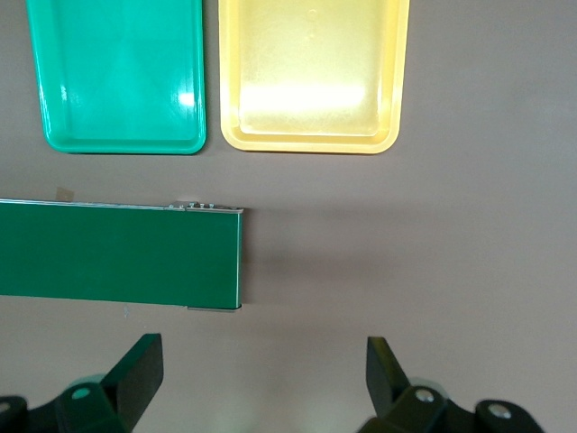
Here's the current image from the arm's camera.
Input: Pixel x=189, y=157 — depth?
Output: Seen from the camera, pixel x=189, y=157 lies at a depth of 55.7 cm.
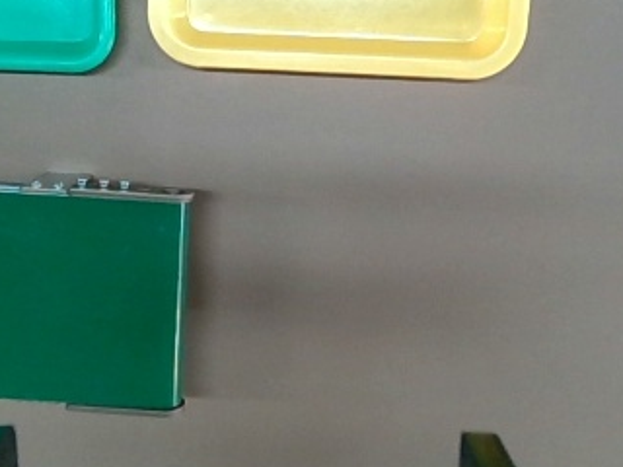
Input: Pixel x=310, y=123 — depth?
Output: Seen from the camera, pixel x=310, y=123 lies at a depth of 55.7 cm.
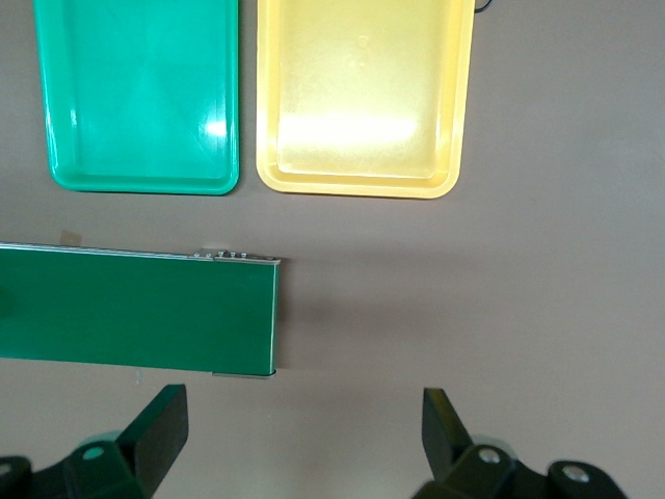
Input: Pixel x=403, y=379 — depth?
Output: Seen from the camera, pixel x=403, y=379 lies at a depth of 59.9 cm.
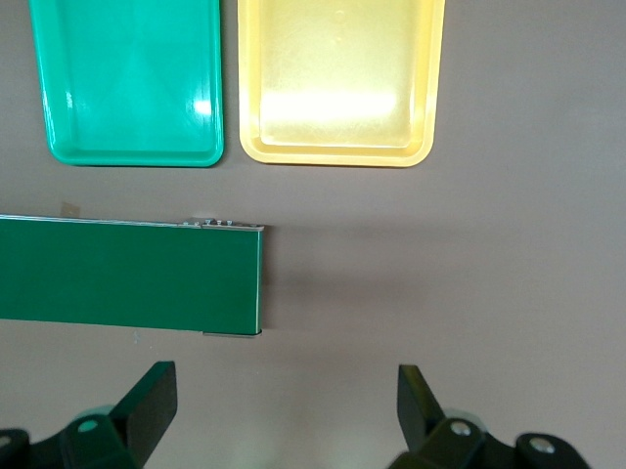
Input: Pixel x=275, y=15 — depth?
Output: Seen from the camera, pixel x=275, y=15 lies at a depth of 50.9 cm.
